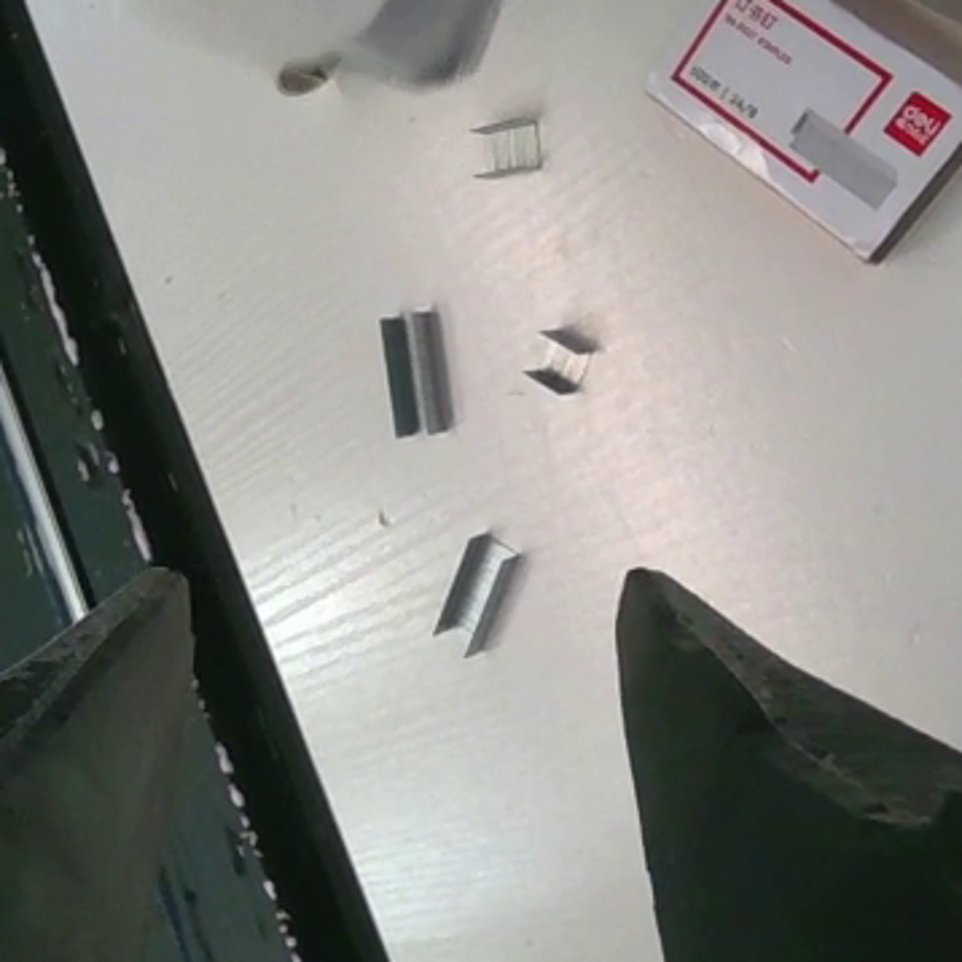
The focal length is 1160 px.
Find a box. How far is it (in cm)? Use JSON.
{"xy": [845, 122], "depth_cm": 24.5}
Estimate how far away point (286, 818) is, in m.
0.408
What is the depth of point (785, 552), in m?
0.278
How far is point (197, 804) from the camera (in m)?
0.426
